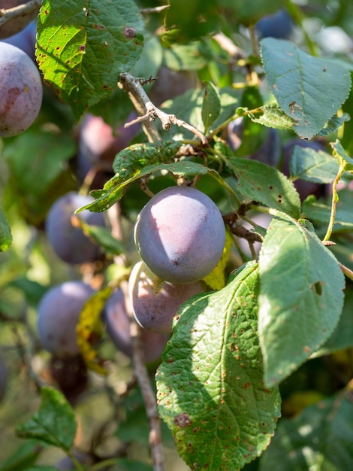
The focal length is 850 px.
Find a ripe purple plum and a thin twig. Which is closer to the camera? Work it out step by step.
Ripe purple plum: pixel (180, 235), depth ≈ 36.0 cm
Thin twig: pixel (146, 388), depth ≈ 47.4 cm
Compare the depths: 36.0 < 47.4
Closer to the camera: ripe purple plum
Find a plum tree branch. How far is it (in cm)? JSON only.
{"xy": [152, 109], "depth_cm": 36.2}
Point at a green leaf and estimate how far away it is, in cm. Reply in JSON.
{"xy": [296, 295], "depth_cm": 31.5}
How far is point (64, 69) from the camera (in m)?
0.398
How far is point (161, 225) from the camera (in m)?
0.361
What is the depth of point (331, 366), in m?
0.621
